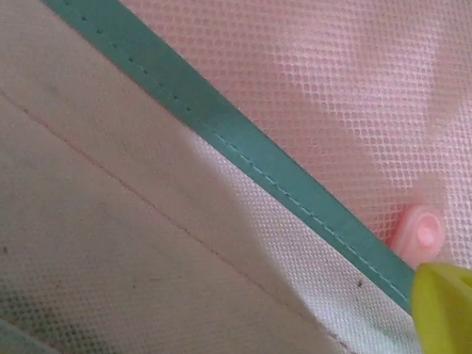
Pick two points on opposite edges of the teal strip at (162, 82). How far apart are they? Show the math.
Real span: about 1.1 cm
Opposite edges: (151, 95), (183, 59)
Span in pixels = sqrt((183 - 151)^2 + (95 - 59)^2) = 48 px
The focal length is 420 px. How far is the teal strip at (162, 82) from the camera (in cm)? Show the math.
Distance = focal length * real span / span in pixels = 420 * 1.1 / 48 = 9.6 cm
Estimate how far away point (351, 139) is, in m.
0.110
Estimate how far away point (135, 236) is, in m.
0.090
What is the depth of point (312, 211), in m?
0.107
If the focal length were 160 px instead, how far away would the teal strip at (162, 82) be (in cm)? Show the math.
Distance = focal length * real span / span in pixels = 160 * 1.1 / 48 = 3.7 cm
